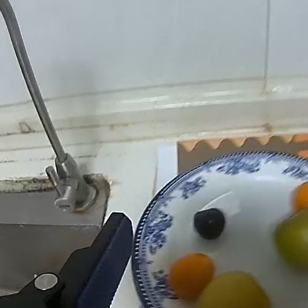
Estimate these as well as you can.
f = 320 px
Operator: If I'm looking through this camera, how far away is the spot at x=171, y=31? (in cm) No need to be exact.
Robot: 32 cm
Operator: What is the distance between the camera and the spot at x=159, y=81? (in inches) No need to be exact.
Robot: 14 in
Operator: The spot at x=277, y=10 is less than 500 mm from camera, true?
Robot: Yep
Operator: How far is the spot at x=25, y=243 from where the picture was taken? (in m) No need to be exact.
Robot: 0.33 m
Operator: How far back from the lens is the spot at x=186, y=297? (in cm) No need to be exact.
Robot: 23 cm
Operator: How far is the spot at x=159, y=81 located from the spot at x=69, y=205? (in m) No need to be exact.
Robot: 0.17 m
